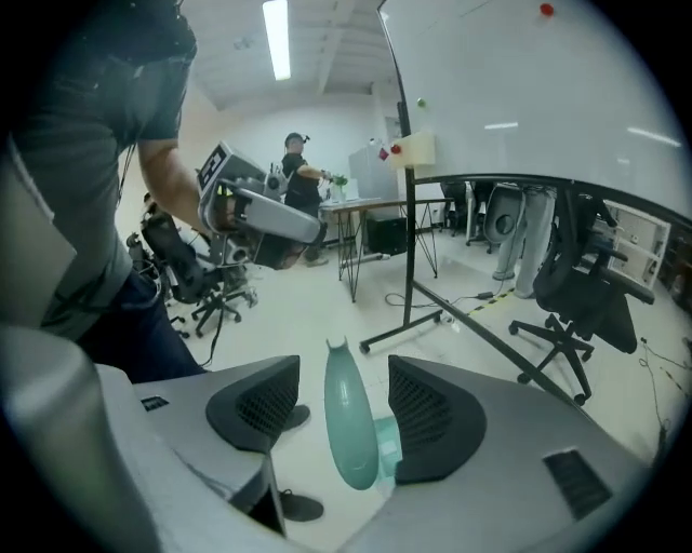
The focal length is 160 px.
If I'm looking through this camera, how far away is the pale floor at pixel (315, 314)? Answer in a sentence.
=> The camera sees the pale floor at pixel (315, 314) at a depth of 1472 mm.
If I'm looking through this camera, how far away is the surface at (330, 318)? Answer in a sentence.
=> The camera sees the surface at (330, 318) at a depth of 1398 mm.
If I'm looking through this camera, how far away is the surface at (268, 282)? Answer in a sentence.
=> The camera sees the surface at (268, 282) at a depth of 2239 mm.
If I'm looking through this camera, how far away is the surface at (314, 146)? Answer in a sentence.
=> The camera sees the surface at (314, 146) at a depth of 2532 mm.
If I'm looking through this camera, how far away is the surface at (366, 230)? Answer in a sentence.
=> The camera sees the surface at (366, 230) at a depth of 2711 mm.
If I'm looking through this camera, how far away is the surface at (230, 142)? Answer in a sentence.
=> The camera sees the surface at (230, 142) at a depth of 2108 mm.
